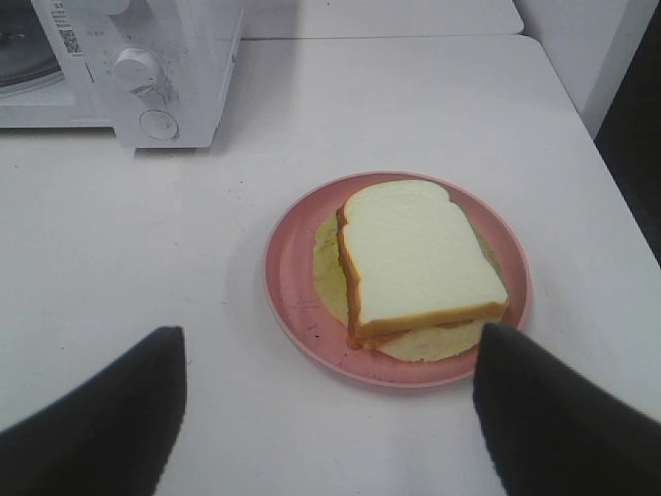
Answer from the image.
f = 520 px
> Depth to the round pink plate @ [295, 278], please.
42.0 cm.
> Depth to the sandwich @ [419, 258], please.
37.7 cm.
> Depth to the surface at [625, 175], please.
61.7 cm.
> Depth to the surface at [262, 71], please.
65.2 cm.
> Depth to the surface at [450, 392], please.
36.2 cm.
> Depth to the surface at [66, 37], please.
44.0 cm.
